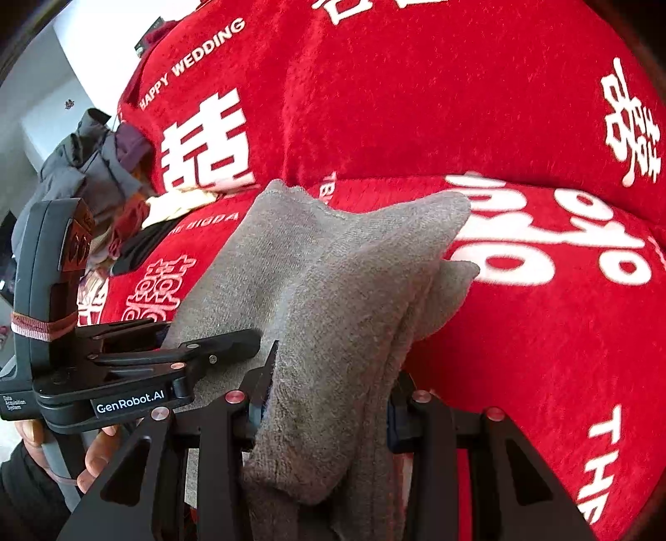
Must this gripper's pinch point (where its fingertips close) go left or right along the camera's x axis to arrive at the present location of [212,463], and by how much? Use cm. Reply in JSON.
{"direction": "left", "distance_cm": 3.1}

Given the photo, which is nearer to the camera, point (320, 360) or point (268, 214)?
point (320, 360)

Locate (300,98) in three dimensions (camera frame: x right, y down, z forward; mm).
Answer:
(-45, -312, 350)

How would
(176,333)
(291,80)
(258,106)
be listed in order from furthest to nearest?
(258,106)
(291,80)
(176,333)

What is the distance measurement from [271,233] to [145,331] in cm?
12.4

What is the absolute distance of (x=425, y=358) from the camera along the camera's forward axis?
19.0 cm

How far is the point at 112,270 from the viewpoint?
53.3cm

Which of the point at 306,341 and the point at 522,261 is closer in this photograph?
the point at 306,341

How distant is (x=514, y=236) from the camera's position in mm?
239

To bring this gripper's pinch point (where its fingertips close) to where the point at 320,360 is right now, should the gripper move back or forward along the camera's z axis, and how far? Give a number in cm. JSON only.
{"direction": "back", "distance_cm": 4.5}

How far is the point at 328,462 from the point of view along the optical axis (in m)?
0.07

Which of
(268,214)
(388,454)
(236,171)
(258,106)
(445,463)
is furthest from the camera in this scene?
(236,171)

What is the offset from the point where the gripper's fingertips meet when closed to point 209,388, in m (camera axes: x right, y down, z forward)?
(-0.072, 0.027, 0.007)

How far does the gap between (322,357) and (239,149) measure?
21.05 inches

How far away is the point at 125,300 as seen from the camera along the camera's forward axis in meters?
0.43

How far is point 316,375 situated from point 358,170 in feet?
1.30

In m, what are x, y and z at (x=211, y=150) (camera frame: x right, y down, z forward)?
(-0.268, -0.310, 0.498)

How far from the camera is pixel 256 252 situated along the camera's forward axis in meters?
0.18

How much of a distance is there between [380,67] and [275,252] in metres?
0.31

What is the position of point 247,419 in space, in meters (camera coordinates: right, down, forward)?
(-0.026, 0.045, 0.074)

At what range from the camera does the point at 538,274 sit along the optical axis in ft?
0.64

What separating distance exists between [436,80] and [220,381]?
40.5 cm

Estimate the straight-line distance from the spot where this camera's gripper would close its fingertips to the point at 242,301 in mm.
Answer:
71

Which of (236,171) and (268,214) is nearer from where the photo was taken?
(268,214)

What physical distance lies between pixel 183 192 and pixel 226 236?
0.935 ft

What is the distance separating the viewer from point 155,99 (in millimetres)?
460

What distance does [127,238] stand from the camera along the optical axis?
0.53 metres
